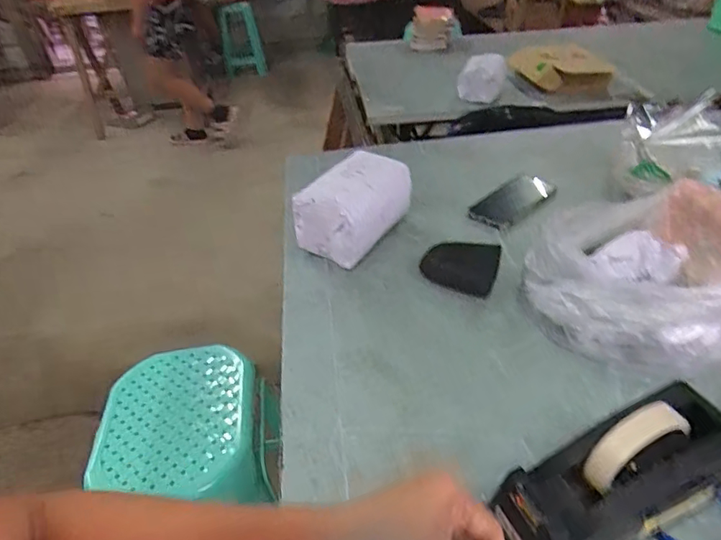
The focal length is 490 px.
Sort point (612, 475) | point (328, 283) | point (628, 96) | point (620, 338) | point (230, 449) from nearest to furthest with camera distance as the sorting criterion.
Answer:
point (612, 475) → point (620, 338) → point (328, 283) → point (230, 449) → point (628, 96)

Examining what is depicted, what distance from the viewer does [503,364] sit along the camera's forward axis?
596mm

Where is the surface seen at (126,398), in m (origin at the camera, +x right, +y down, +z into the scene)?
(-0.435, 0.240, 0.913)

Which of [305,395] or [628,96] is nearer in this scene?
[305,395]

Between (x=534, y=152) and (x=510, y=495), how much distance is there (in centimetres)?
89.1

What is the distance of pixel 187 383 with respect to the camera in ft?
3.063

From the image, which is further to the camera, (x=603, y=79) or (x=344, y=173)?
(x=603, y=79)

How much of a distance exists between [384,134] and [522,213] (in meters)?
1.046

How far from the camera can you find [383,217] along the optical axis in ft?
2.459

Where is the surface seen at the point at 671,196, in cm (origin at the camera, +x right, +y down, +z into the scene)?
(43.2, -10.2, 68.2)

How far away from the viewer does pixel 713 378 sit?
54.4 centimetres

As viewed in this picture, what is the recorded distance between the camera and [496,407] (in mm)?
549

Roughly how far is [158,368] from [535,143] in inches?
36.98

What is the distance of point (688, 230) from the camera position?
662 mm

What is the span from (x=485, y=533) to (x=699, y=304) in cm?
37.9

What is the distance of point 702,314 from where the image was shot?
52.0cm

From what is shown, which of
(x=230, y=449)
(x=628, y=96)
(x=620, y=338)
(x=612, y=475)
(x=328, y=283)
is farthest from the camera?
(x=628, y=96)

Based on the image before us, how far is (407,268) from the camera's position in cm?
73.4

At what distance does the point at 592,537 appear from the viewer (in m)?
0.369

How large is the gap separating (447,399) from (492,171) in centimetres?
65.1

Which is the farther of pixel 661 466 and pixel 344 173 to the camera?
pixel 344 173

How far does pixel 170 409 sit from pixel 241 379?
0.440 feet

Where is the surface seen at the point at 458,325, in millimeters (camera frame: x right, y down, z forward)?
(128, 73, 644)
